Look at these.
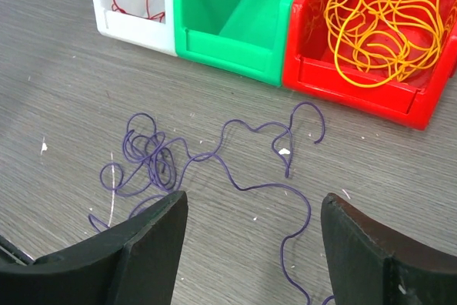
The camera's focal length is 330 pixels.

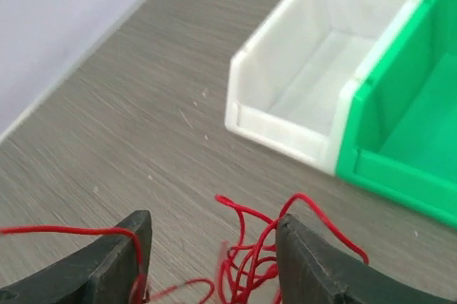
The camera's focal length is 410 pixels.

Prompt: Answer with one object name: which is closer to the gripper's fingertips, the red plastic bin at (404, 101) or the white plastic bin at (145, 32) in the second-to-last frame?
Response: The red plastic bin

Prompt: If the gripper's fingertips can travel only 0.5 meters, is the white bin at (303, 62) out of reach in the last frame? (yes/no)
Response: No

